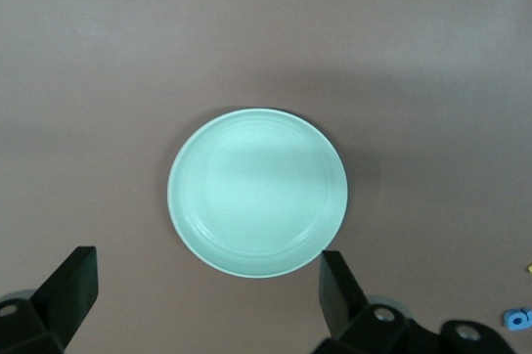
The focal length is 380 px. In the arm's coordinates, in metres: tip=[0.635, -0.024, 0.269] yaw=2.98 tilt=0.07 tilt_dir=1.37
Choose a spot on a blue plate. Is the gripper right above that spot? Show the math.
Blue plate: at (256, 192)
Going straight down, the gripper lands at: (224, 143)
Error right in the image: about 0.036 m
Error up in the image: about -0.060 m
Image right, in the arm's axes = (cos(yaw), sin(yaw)) = (cos(2.98), sin(2.98)) = (-0.987, 0.161)
Image up, in the arm's axes = (-sin(yaw), cos(yaw)) = (-0.161, -0.987)
Move = error right * image right + error up * image up = 0.036 * (-0.987, 0.161) + (-0.060) * (-0.161, -0.987) = (-0.026, 0.065) m
Goal = tip + move = (0.635, -0.024) + (-0.026, 0.065) = (0.609, 0.041) m
Distance to move = sqrt((-0.026)^2 + 0.065^2) = 0.070 m
Lined up (within 0.02 m)? 0.070 >= 0.02, so no
